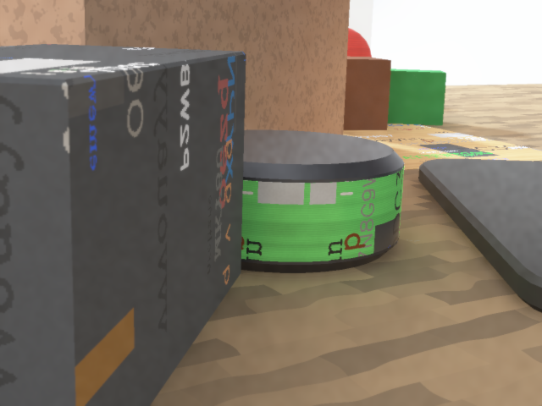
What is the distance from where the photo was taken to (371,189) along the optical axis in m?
0.251

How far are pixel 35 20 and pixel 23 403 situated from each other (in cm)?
17.6

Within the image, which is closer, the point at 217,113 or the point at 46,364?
the point at 46,364

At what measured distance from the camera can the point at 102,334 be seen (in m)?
0.132

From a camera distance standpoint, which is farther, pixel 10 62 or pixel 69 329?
pixel 10 62

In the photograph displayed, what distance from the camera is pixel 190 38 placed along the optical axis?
32.9 cm

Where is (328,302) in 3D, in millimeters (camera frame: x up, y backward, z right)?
(-28, -227, 16)

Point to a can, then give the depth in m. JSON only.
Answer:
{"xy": [318, 201], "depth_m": 0.243}

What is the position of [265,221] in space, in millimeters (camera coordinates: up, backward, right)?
(-6, -244, -2)

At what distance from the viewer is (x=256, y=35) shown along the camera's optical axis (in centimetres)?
39.1

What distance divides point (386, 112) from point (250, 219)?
367mm

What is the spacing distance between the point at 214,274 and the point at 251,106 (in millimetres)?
196

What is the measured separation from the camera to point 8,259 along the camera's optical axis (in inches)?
4.69

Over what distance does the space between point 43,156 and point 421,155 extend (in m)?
0.393

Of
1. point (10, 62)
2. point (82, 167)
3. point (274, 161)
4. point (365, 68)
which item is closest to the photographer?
point (82, 167)

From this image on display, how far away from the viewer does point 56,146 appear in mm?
114

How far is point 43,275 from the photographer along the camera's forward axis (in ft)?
0.389

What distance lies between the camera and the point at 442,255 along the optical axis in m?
0.277
